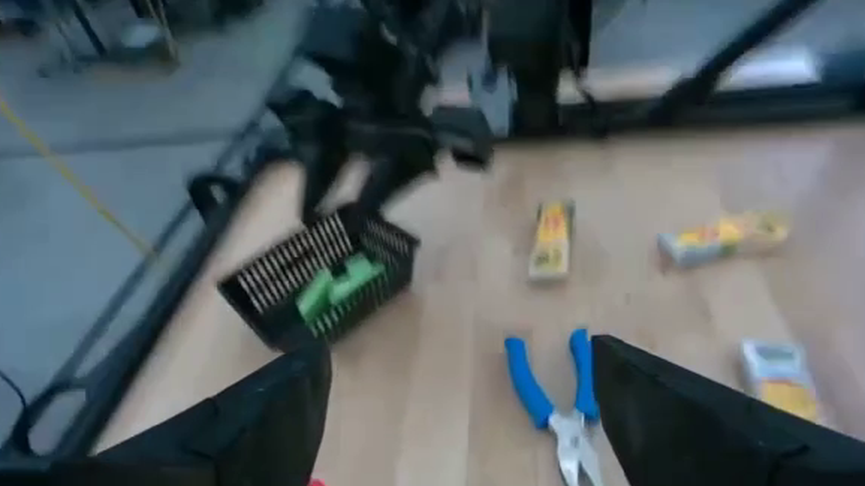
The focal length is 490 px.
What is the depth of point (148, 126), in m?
3.054
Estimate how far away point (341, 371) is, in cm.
40.2
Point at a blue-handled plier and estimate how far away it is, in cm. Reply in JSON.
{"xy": [576, 452], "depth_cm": 31.0}
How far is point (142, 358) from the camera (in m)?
0.444
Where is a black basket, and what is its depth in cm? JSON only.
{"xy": [264, 286], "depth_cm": 45.7}
